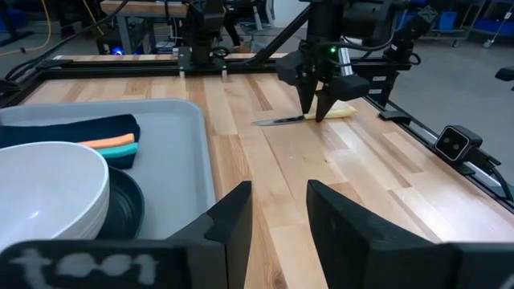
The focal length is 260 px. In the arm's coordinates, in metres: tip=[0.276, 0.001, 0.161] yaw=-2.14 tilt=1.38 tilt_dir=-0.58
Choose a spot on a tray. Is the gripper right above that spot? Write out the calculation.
Tray: at (170, 172)
Going straight down, the gripper lands: below the picture
Offset right in the picture ≈ -0.130 m
Offset up in the picture ≈ 0.210 m
Picture right, in the arm's axes = (cos(yaw), sin(yaw)) = (cos(-2.14), sin(-2.14)) = (-0.539, -0.842)
Picture up, in the arm's axes = (-sin(yaw), cos(yaw)) = (0.842, -0.539)
Move = offset right * picture right + offset up * picture up = -0.130 * (-0.539, -0.842) + 0.210 * (0.842, -0.539) = (0.247, -0.004) m
New position = tip + move = (0.276, 0.001) + (0.247, -0.004) = (0.523, -0.003) m
Length of the move = sqrt(0.247^2 + (-0.004)^2) = 0.247 m
Lined up (within 0.02 m)? 0.247 >= 0.02, so no
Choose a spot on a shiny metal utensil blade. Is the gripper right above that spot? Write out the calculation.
Shiny metal utensil blade: at (286, 120)
Going straight down, the gripper lands: below the picture
Offset right in the picture ≈ 0.047 m
Offset up in the picture ≈ 0.378 m
Picture right, in the arm's axes = (cos(yaw), sin(yaw)) = (cos(-2.14), sin(-2.14)) = (-0.539, -0.842)
Picture up, in the arm's axes = (-sin(yaw), cos(yaw)) = (0.842, -0.539)
Move = offset right * picture right + offset up * picture up = 0.047 * (-0.539, -0.842) + 0.378 * (0.842, -0.539) = (0.293, -0.243) m
New position = tip + move = (0.276, 0.001) + (0.293, -0.243) = (0.569, -0.242) m
Length of the move = sqrt(0.293^2 + (-0.243)^2) = 0.381 m
Lined up (within 0.02 m)? 0.381 >= 0.02, so no
